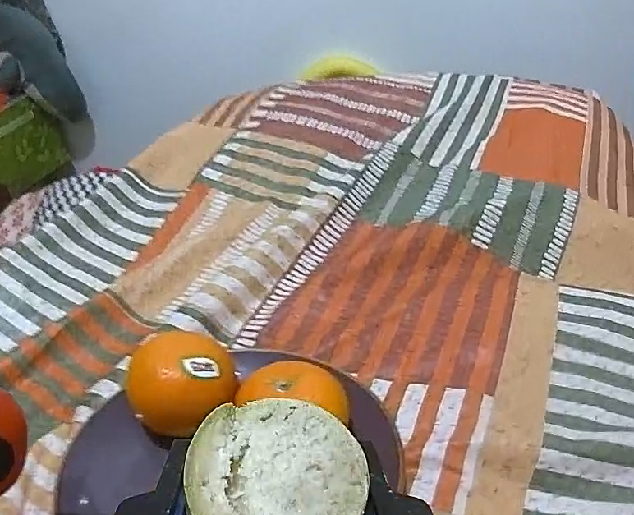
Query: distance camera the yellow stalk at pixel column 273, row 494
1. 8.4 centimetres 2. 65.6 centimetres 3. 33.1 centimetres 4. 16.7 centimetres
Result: 1
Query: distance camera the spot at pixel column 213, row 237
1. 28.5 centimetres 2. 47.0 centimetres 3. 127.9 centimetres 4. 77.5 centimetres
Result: 2
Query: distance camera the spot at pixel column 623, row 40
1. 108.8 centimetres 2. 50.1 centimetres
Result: 1
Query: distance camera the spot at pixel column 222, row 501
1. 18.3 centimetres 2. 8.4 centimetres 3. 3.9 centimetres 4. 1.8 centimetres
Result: 2
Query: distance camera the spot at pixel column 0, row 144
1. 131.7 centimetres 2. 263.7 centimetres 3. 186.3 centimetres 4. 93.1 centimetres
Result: 1
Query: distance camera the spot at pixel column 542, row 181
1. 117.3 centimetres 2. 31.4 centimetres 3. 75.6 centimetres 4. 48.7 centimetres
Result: 4
